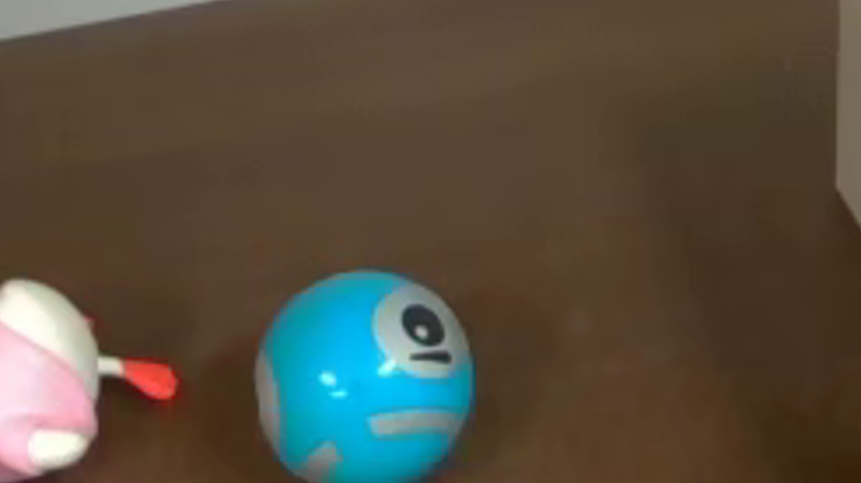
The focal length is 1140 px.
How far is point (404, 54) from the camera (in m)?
0.544
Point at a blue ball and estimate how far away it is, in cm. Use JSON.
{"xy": [362, 362], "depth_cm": 28.8}
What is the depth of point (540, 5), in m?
0.564
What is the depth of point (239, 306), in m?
0.399
